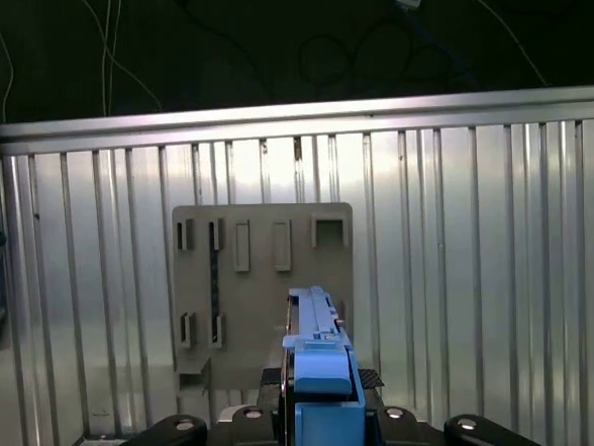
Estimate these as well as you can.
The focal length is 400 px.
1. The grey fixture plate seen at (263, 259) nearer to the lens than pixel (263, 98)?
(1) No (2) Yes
(2)
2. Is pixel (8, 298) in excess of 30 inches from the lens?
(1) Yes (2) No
(2)
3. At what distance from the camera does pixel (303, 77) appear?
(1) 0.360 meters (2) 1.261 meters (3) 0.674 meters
(2)
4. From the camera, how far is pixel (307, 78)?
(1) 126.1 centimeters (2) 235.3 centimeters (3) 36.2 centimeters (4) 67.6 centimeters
(1)
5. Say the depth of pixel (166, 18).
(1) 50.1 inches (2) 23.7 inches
(1)
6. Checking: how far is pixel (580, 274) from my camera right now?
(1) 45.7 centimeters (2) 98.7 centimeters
(1)
